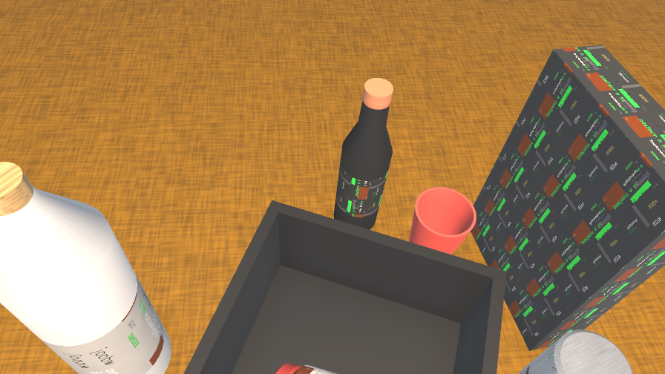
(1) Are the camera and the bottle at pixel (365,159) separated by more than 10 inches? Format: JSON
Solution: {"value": true}
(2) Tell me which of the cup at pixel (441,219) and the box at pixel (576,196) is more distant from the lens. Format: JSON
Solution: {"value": "cup"}
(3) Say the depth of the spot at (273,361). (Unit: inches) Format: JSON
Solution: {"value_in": 21.0}
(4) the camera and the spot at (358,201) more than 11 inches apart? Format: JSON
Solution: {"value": true}
